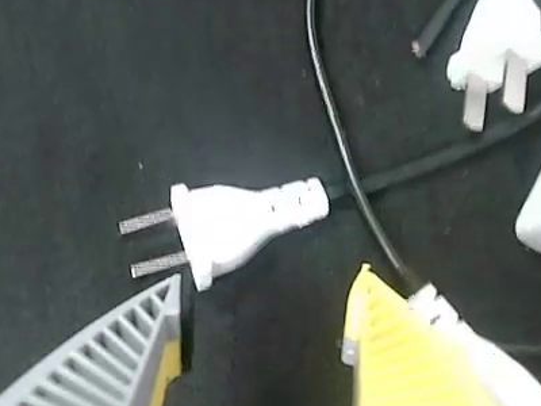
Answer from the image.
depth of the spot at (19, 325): 6.1 inches
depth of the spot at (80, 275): 6.3 inches
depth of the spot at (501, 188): 6.6 inches
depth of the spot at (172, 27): 6.9 inches
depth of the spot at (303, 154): 6.6 inches
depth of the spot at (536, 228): 6.1 inches
